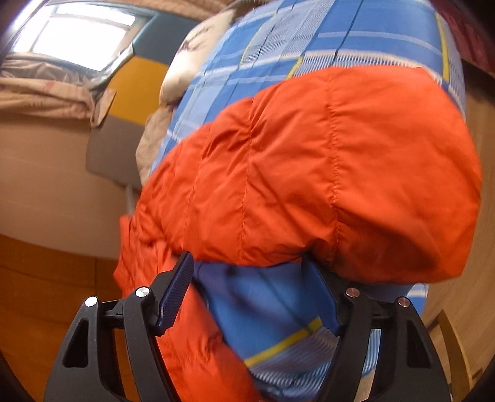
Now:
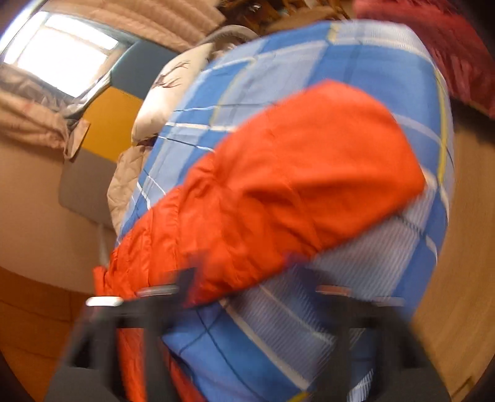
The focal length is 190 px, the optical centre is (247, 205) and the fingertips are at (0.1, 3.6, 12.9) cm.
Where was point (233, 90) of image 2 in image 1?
[259, 36]
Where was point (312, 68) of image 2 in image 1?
[325, 12]
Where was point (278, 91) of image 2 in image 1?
[297, 31]
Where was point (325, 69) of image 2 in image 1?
[335, 12]
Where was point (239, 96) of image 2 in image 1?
[264, 39]
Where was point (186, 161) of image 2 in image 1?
[216, 97]
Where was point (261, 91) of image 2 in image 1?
[283, 33]
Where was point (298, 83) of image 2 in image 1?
[313, 23]
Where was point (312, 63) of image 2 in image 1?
[325, 8]
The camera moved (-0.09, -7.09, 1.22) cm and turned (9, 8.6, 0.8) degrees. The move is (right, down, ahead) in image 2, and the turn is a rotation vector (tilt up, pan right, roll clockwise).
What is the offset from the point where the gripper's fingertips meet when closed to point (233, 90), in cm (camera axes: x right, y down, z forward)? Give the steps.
Match in image 1: (259, 36)
Lens distortion: too large to triangulate
Depth ≈ 26.9 cm
Right of the camera ≈ -2.3 cm
Down from the camera ≈ -18.7 cm
Offset = (right, down, depth) - fingertips = (-2.3, -18.7, 26.9) - (0.1, 3.6, 12.9) = (-2.4, -22.3, 14.0) cm
If I closed now, would that point be between the fingertips? no
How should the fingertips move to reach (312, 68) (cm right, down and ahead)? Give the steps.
Match in image 1: (325, 12)
Lens distortion: too large to triangulate
Depth ≈ 17.5 cm
Right of the camera ≈ 7.8 cm
Down from the camera ≈ -16.4 cm
Offset = (right, down, depth) - fingertips = (7.8, -16.4, 17.5) - (0.1, 3.6, 12.9) = (7.7, -20.0, 4.6) cm
If I closed now, would that point be between the fingertips? no
